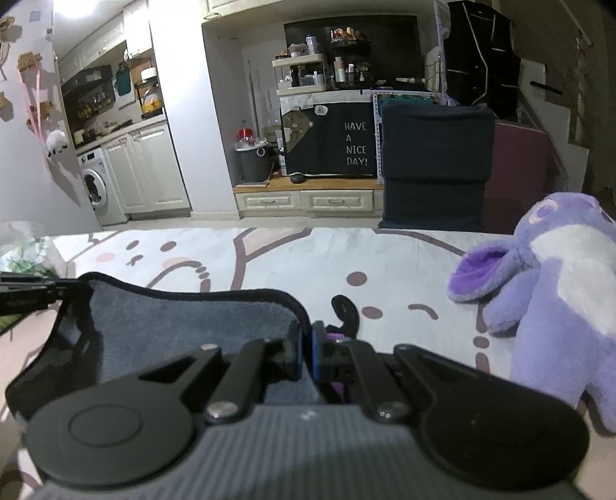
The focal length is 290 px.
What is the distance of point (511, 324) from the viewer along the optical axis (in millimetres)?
173

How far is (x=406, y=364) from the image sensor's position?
0.251 feet

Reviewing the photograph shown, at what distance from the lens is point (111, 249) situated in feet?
1.304

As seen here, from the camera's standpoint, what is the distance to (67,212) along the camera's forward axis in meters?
0.820

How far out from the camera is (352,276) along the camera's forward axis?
0.277 meters

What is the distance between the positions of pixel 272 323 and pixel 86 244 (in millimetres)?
495

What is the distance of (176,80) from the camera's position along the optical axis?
1.569 meters

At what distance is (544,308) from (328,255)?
22.0cm

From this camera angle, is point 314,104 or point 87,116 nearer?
point 314,104

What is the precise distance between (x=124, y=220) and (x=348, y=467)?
3.121 metres

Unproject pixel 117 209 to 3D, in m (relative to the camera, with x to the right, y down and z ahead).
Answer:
(-1.938, -0.528, 2.413)

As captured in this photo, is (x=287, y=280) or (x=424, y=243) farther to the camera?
(x=424, y=243)

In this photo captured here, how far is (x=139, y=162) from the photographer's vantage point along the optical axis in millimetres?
2059

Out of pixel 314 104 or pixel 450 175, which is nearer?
pixel 450 175

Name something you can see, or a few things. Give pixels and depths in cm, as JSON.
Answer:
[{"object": "purple plush toy", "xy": [550, 284], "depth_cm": 15.1}]

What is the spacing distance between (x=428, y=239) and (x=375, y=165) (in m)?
1.602

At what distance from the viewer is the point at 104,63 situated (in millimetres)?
1802

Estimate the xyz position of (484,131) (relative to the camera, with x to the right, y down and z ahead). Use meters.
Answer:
(0.566, -0.416, 0.723)
